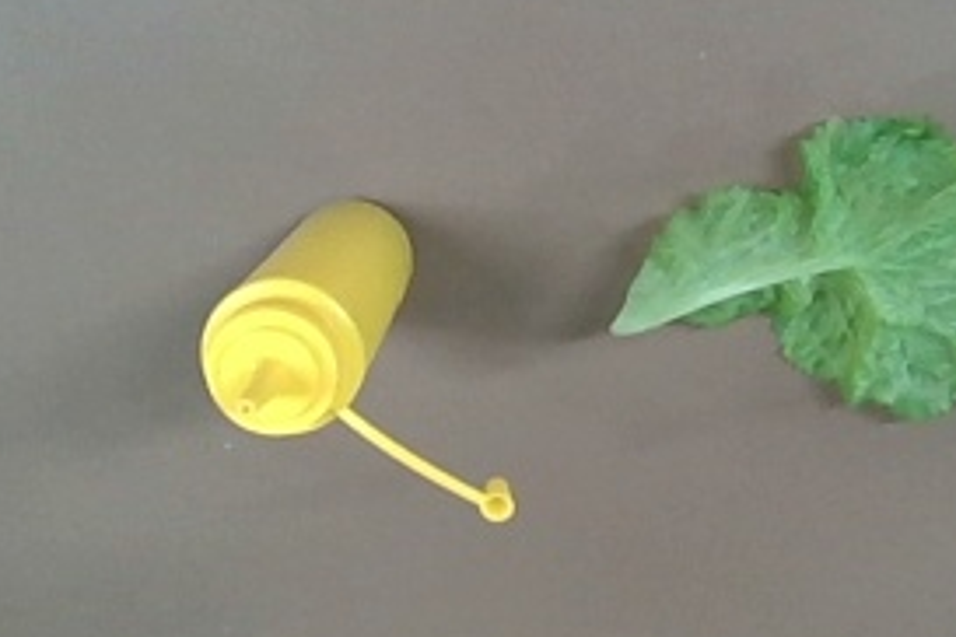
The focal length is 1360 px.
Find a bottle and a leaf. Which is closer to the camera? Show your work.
Bottle: pixel (292, 341), depth ≈ 38.0 cm
Leaf: pixel (898, 281), depth ≈ 50.9 cm
Depths: 38.0 < 50.9
Closer: bottle
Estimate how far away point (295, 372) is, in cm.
38.1
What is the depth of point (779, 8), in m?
0.505
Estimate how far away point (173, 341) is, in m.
0.536
